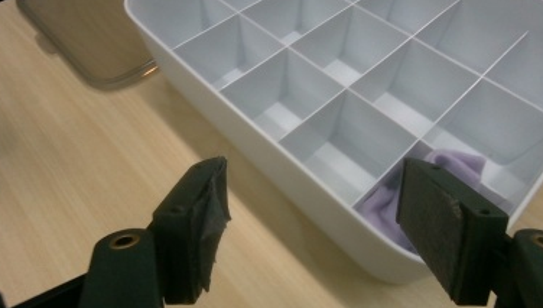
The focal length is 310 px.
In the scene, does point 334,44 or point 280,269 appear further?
point 334,44

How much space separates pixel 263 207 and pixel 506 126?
0.19 m

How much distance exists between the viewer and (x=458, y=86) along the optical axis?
241 mm

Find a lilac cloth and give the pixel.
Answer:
(449, 167)

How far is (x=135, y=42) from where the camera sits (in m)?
0.34

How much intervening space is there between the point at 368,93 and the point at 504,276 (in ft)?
0.70

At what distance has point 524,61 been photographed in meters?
0.26

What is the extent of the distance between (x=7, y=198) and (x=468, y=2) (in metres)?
0.42

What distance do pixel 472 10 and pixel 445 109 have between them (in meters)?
0.09

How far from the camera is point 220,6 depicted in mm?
288

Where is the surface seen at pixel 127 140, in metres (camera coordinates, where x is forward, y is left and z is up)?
(0.280, 0.126, 0.011)

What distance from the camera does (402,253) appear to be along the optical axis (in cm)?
13.8

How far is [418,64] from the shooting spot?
258 mm

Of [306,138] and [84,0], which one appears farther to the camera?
[84,0]

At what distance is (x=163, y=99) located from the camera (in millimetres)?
302

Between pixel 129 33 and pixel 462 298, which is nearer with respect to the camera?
pixel 462 298

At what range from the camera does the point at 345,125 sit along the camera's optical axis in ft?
0.82

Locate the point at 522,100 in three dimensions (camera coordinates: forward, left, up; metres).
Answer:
(0.212, -0.176, 0.038)
